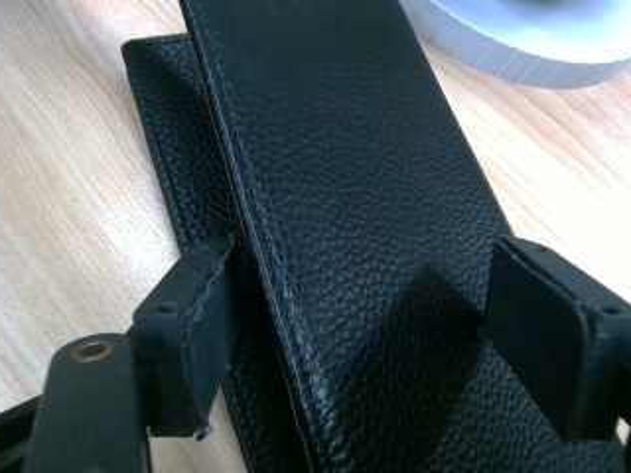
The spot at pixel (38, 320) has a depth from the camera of 10.9 cm.
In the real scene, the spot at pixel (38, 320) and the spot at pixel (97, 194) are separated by 3.7 cm, point to point.
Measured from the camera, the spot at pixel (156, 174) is 12.2 cm away.
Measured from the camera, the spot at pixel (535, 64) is 16.6 cm away.
